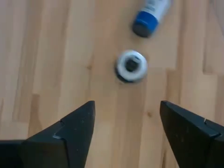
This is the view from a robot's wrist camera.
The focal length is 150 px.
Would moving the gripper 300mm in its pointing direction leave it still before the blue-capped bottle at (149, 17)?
No
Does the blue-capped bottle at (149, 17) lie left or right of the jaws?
Right
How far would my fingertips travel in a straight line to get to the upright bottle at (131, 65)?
0.126m
